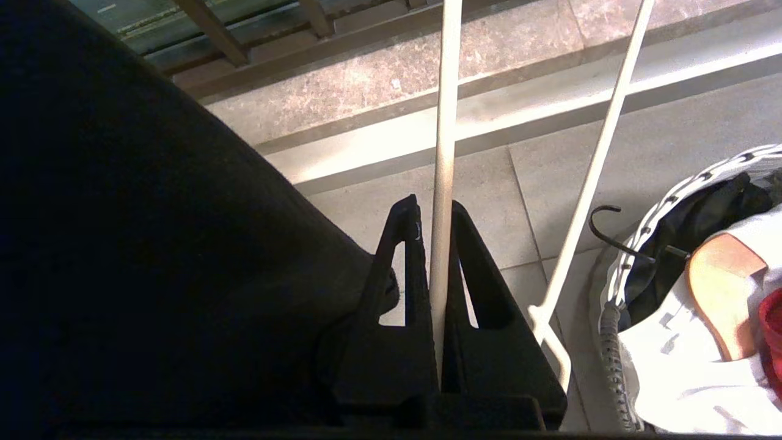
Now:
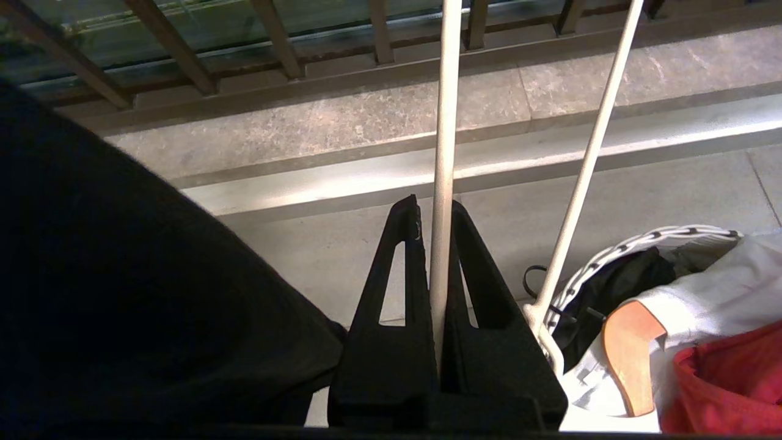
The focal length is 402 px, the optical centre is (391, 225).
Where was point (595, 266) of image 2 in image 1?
[673, 199]
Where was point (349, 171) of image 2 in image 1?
[390, 132]
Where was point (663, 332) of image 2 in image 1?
[763, 266]
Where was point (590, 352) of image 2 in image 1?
[673, 294]
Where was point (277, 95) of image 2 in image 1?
[308, 58]
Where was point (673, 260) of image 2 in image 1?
[768, 186]
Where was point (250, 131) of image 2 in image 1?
[286, 99]
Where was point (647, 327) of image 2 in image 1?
[742, 262]
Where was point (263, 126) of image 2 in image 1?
[298, 92]
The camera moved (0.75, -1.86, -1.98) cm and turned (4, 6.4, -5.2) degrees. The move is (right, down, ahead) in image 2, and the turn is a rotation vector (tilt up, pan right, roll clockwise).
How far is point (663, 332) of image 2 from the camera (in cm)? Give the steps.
In image 1: (763, 266)
Lens distortion: small
With the camera's turn undone = (763, 266) rotated by (-4, -6.4, 5.2) degrees = (685, 319)
Parallax in x = 685 - 663 = 22 px
Pixels from centre = 685 - 391 = 294 px
Depth = (focal length * move right - pixels from centre * move ahead) / parallax = (402 * 0.75 - 294 * (-1.98)) / 22 = (301.5 - (-582.12)) / 22 = 883.62 / 22 = 40.2 cm
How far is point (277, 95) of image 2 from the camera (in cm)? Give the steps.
In image 1: (308, 58)
Lens distortion: small
With the camera's turn undone = (308, 58) rotated by (-4, -6.4, 5.2) degrees = (277, 77)
Parallax in y = 77 - 95 = -18 px
Pixels from centre = 77 - 225 = -148 px
Depth = (focal length * move down - pixels from centre * move ahead) / parallax = (402 * (-1.86) - (-148) * (-1.98)) / (-18) = (-747.72 - 293.04) / (-18) = -1040.76 / (-18) = 57.8 cm
